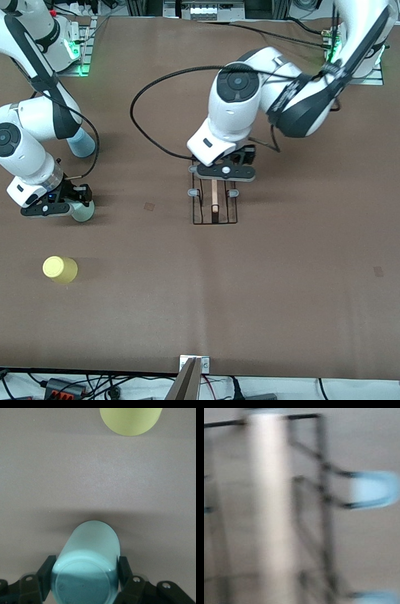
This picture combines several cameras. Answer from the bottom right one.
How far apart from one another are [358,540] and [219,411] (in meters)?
0.175

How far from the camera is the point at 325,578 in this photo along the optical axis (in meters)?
0.382

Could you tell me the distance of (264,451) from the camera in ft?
0.673

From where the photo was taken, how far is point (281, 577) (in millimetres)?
219

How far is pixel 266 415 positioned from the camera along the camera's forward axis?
20.4 cm

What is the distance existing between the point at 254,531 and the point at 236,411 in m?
0.110

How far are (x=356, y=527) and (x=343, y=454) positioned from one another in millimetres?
69

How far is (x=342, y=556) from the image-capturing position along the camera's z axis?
382mm

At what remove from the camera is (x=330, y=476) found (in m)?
0.366

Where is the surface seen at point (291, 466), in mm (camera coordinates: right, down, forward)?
(-10, -36, 358)

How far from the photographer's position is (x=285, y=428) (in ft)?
1.153

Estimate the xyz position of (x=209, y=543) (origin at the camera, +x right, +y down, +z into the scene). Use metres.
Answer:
(-0.086, 0.035, 0.356)

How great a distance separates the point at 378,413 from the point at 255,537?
15.7cm

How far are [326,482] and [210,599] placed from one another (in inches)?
6.04

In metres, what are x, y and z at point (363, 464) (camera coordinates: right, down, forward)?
(0.054, -0.038, 0.370)

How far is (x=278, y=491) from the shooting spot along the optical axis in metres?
0.211

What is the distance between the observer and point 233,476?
0.350 m

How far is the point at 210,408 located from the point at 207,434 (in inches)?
0.91
